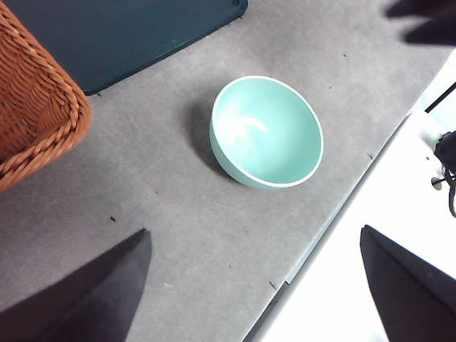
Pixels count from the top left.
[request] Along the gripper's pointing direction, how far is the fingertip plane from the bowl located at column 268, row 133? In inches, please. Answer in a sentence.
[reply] The fingertips would draw level with the bowl located at column 268, row 133 after a forward move of 11 in.
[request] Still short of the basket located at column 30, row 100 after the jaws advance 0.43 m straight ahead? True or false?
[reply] false
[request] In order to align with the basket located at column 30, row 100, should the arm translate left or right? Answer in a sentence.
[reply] Measured against the claw, the basket located at column 30, row 100 lies left.
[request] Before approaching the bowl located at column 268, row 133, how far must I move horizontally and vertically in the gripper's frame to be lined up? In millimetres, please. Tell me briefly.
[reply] Move 12 mm right and 58 mm down.
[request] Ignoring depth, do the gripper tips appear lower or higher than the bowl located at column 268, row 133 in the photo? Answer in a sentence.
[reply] The gripper tips are lower in the photo.
